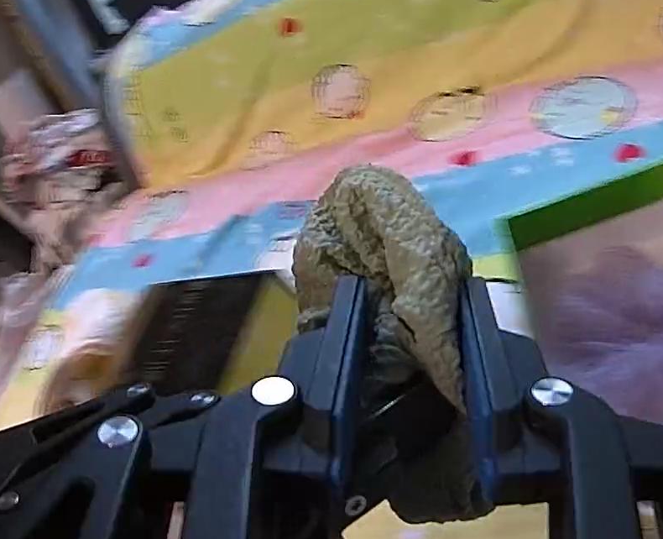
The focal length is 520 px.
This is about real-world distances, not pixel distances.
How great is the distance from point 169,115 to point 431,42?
40.0 centimetres

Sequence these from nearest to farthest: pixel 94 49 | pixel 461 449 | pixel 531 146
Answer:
pixel 461 449 < pixel 531 146 < pixel 94 49

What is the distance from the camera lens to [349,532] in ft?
0.967

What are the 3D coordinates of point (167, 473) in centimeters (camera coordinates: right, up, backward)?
(-2.7, -3.4, -7.7)

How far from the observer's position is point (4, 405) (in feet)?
1.821

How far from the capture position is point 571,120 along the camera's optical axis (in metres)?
0.432

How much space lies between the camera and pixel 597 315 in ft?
0.876

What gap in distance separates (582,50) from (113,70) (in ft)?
2.283

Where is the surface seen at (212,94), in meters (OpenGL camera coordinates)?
(-0.173, 0.237, -0.684)

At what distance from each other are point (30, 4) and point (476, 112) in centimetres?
119.8

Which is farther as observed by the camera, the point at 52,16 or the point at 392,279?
the point at 52,16

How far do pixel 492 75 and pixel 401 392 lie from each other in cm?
51.0

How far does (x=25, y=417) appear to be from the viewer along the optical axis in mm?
520

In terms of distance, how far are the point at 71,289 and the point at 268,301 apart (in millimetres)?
453

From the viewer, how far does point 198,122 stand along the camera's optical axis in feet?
2.336

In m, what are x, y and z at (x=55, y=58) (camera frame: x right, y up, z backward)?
(-0.753, 0.503, -1.143)

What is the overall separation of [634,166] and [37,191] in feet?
3.042

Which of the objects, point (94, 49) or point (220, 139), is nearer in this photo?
point (220, 139)

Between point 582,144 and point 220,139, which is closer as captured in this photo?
point 582,144

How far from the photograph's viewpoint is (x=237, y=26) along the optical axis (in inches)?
25.05

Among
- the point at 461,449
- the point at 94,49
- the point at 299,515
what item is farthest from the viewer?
the point at 94,49

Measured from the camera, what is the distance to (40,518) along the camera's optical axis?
6.0cm

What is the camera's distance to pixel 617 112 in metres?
0.407
